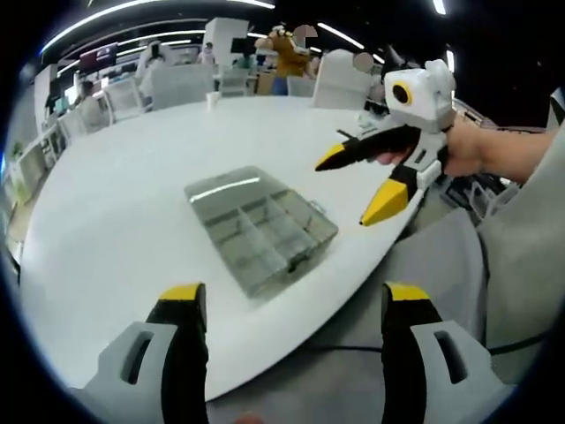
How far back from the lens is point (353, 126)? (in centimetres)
93 cm, roughly.

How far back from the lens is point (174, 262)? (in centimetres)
23 cm, roughly.

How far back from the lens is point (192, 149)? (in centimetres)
47 cm, roughly.

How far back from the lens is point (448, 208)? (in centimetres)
213 cm, roughly.

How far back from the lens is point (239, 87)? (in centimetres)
239 cm, roughly.

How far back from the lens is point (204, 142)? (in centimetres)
51 cm, roughly.

